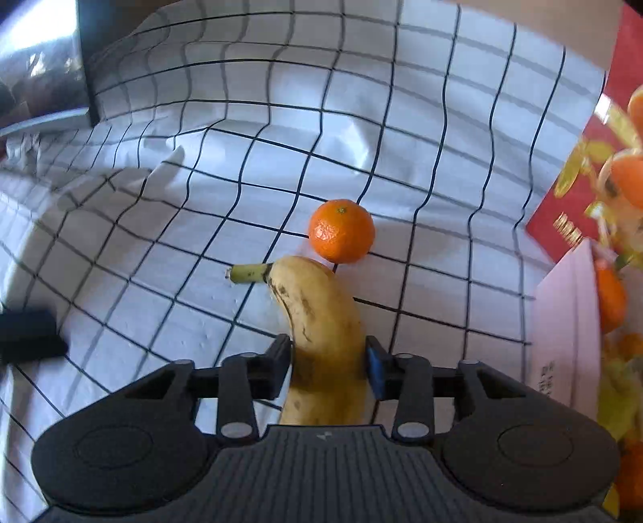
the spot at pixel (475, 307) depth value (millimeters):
187
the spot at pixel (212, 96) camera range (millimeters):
225
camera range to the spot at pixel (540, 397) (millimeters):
61
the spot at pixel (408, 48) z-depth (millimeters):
192
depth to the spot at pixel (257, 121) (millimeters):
223
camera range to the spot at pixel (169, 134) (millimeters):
241
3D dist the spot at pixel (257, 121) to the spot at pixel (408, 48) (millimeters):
142
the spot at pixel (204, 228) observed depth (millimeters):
222
